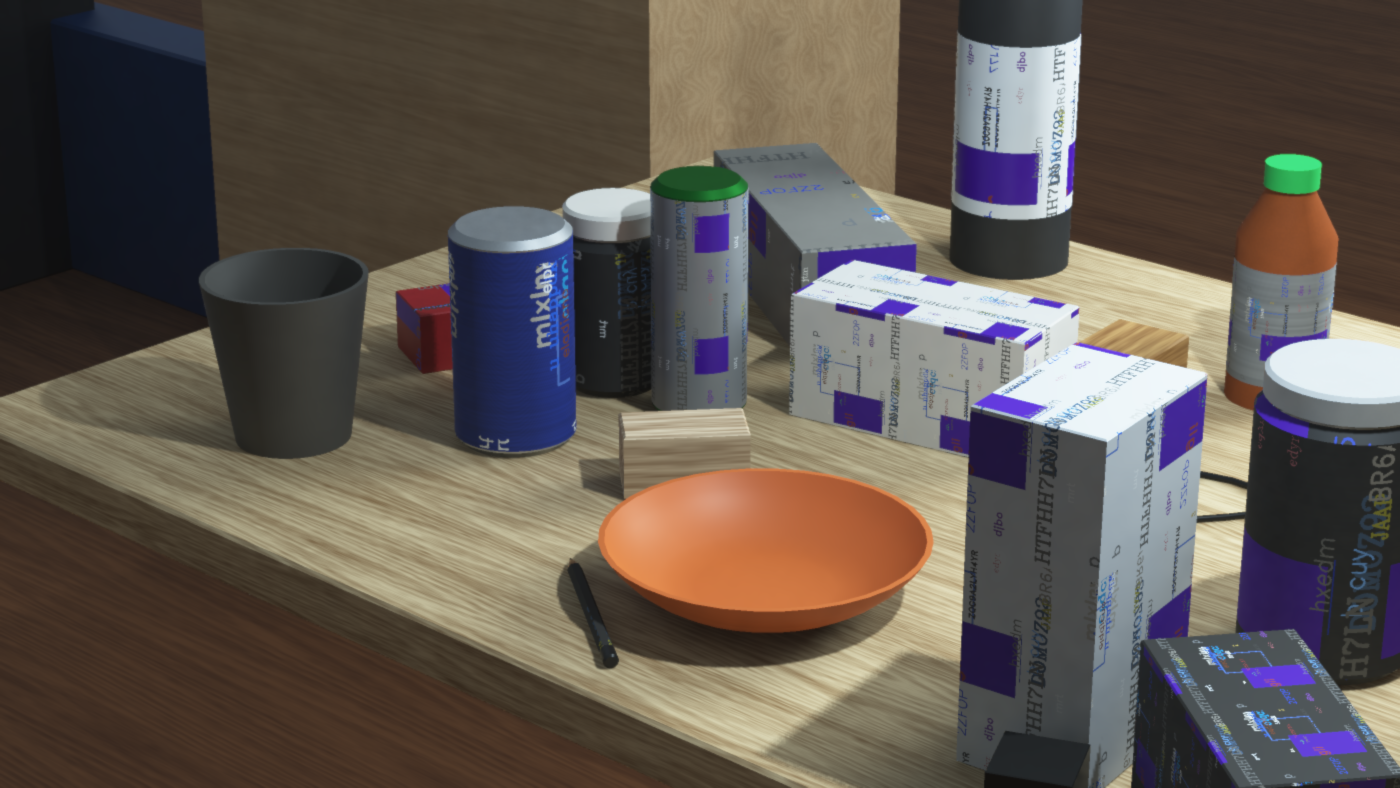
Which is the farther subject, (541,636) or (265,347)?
(265,347)

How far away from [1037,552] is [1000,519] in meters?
0.020

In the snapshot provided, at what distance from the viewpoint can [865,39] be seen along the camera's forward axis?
252.7cm

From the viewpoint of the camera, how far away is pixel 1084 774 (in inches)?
43.88

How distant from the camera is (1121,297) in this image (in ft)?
5.603

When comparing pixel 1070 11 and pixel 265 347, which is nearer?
pixel 265 347

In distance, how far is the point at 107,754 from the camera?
2.396 metres

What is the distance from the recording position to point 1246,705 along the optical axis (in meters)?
1.074

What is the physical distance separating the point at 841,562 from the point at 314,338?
308mm

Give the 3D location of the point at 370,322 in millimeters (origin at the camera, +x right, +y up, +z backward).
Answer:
(-199, 43, -1667)

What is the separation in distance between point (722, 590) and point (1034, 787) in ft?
0.867

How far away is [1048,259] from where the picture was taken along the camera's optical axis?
173.9 cm

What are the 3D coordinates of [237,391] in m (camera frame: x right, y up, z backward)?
(-0.245, 0.001, -1.466)

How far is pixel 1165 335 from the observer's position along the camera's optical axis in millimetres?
1558

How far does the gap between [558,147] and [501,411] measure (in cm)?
97.6

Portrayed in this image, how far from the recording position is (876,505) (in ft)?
4.461

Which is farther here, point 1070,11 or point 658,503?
point 1070,11

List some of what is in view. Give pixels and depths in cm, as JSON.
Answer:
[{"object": "block", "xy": [680, 445], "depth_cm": 141.8}, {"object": "can", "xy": [699, 288], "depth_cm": 148.9}]
